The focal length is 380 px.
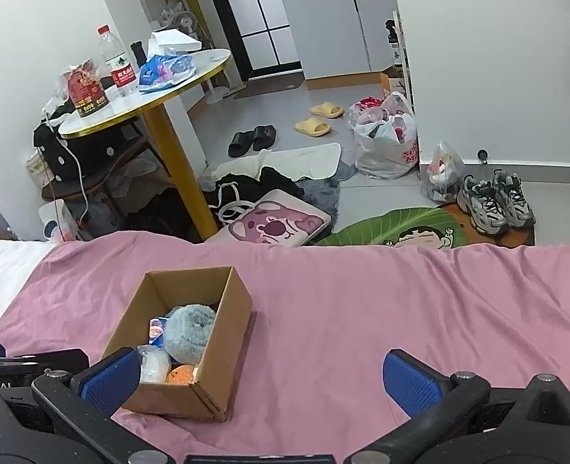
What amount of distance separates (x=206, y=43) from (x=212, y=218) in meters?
2.210

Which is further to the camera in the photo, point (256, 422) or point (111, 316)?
point (111, 316)

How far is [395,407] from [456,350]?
4.23 inches

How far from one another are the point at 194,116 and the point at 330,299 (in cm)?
253.9

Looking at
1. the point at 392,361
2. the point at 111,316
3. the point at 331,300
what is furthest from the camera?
the point at 111,316

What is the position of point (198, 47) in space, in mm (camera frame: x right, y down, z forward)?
(-212, -473, 862)

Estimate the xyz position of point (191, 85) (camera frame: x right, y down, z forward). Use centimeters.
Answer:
(-21.9, -35.6, 84.3)

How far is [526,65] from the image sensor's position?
3.395ft

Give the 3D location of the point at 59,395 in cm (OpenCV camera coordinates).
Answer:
(-5.1, 3.7, 6.9)

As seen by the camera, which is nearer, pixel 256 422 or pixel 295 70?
pixel 256 422

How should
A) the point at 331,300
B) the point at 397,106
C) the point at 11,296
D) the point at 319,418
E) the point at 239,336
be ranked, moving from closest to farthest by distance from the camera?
the point at 319,418, the point at 239,336, the point at 331,300, the point at 11,296, the point at 397,106

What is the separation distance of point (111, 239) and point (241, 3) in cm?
270.8

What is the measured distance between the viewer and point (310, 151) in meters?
1.841

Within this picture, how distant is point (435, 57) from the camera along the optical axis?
3.815 ft

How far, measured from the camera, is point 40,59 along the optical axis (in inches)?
49.19

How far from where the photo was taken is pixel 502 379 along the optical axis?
364 mm

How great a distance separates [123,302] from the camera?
652 mm

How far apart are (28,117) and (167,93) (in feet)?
3.278

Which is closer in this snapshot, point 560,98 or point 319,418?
point 319,418

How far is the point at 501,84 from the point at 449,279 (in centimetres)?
102.8

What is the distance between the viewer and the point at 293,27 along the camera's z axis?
7.567 feet

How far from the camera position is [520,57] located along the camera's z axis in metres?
1.025

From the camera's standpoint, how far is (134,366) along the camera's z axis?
0.116 m
